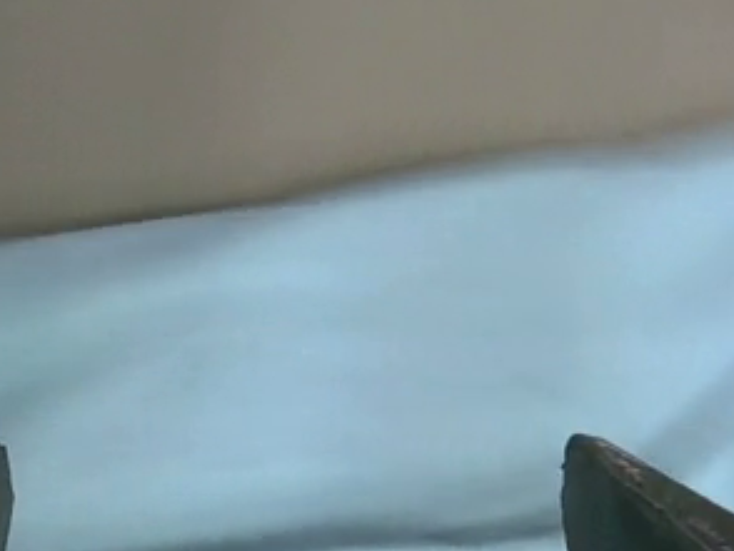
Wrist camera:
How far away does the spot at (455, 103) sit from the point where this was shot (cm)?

36.4 cm

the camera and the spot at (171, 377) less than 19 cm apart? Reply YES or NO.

NO

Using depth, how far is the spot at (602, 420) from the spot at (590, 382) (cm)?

1.7 cm

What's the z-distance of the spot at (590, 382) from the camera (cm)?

39.0 cm

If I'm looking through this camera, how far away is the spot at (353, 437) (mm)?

350 mm

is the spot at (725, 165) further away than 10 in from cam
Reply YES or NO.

YES

